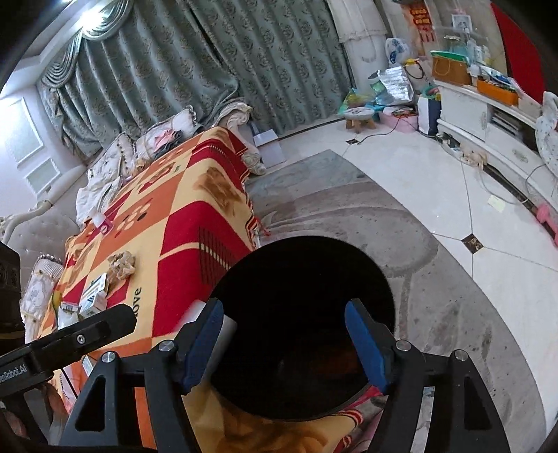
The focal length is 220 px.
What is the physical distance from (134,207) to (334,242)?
63.3 centimetres

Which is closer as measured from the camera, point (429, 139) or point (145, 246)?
point (145, 246)

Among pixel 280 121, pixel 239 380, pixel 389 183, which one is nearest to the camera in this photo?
pixel 239 380

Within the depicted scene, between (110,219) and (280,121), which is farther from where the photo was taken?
(280,121)

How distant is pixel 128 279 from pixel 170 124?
1599mm

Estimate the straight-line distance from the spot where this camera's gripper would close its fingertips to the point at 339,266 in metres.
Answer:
0.133

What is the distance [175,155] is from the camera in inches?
32.33

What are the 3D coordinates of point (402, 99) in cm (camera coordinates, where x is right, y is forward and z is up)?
(97.1, 120.9, 118.9)

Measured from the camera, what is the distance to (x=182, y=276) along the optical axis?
10.33 inches

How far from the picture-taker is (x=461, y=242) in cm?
62.1

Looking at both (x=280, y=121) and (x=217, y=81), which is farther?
(x=280, y=121)

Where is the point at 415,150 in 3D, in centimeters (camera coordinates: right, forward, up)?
(87.5, 109.0, 62.9)

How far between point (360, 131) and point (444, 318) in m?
1.513

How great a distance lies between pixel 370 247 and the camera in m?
0.765

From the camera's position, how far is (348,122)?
1.517 m

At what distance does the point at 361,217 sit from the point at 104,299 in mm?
924

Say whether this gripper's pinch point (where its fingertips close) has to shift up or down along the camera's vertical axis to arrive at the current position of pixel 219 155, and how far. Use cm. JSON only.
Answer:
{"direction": "up", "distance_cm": 34.4}

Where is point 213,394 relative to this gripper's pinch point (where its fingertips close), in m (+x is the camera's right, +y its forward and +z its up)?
(-0.066, 0.037, -0.107)

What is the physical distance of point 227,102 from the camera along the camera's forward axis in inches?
56.79

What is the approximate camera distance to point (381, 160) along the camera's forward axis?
112.0 centimetres

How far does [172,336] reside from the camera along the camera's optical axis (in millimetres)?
201

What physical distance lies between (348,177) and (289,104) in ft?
4.079

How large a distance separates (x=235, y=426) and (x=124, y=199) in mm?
913

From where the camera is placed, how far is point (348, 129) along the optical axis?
5.117ft

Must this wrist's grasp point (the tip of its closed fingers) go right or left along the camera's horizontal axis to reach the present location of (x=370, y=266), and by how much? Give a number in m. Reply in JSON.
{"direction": "right", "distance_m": 0.088}

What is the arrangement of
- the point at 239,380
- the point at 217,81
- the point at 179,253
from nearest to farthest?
the point at 239,380
the point at 179,253
the point at 217,81

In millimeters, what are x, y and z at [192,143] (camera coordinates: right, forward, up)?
(-409, 851, 482)
